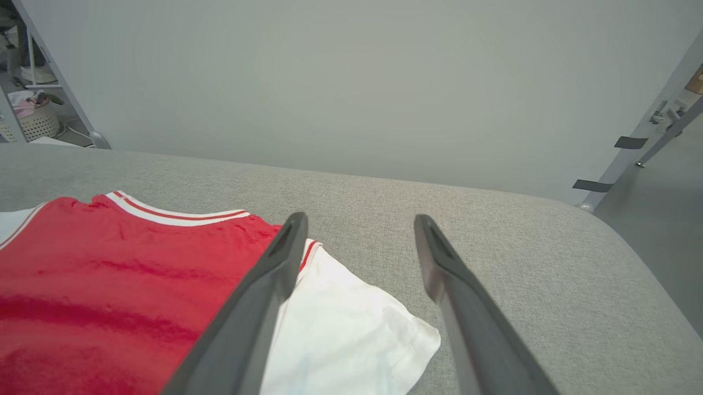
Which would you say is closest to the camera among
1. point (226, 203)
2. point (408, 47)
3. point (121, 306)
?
point (121, 306)

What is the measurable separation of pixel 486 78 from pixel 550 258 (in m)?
0.289

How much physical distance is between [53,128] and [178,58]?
1.205 metres

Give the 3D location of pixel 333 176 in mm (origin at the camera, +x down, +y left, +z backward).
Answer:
(-28, 25, -380)

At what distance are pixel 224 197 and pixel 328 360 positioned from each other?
8.60 inches

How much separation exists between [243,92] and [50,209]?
0.350 metres

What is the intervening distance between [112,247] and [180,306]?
109 mm

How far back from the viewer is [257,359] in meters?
0.065

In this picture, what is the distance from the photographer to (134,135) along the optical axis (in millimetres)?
671

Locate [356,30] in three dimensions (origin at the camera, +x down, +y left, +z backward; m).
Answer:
(-0.256, -0.009, -0.412)

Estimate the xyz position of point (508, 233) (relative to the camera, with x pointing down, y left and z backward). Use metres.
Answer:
(0.040, -0.168, -0.285)

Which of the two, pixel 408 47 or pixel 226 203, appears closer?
pixel 226 203

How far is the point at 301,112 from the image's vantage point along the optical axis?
524 millimetres

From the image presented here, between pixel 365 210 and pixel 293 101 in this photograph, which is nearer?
pixel 365 210

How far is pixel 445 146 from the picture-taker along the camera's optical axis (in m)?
0.502

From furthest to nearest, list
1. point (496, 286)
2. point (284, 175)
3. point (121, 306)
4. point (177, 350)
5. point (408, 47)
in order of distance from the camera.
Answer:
point (408, 47)
point (284, 175)
point (496, 286)
point (121, 306)
point (177, 350)

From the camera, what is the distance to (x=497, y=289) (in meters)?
0.229

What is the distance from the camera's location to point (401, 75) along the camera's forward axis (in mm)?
440

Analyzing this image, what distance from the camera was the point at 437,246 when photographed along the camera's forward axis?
9.0 cm

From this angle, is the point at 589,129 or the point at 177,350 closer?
the point at 177,350

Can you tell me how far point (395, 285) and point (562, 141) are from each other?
1.397ft

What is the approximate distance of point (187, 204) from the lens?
0.979 ft

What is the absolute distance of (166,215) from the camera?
0.908ft
